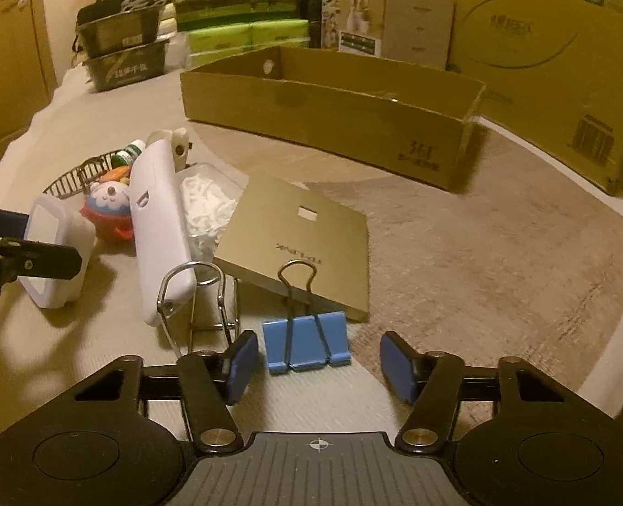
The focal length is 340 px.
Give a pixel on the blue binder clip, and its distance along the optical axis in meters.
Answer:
(306,342), 0.161 meters

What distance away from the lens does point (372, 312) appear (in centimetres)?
19.0

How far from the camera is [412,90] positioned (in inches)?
17.03

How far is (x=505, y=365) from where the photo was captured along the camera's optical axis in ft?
0.26

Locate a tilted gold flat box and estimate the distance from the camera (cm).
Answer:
(301,237), 19.6 cm

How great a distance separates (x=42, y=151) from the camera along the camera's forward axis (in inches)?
15.05

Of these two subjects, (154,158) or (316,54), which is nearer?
(154,158)

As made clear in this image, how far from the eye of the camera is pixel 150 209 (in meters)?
0.19

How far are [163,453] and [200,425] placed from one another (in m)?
0.01

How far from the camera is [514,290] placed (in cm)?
19.9

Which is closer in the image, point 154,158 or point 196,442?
point 196,442

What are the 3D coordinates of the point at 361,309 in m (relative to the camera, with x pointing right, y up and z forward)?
(0.026, -0.030, 0.180)

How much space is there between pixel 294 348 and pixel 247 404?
0.116ft

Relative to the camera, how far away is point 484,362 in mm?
160

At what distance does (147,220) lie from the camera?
18.5cm

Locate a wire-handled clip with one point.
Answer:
(200,301)

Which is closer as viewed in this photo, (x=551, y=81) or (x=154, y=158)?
(x=154, y=158)

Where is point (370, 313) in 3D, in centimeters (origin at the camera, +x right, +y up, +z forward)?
(3.3, -3.4, 19.0)

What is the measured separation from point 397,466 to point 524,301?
188 mm

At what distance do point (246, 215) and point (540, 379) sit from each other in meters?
0.16
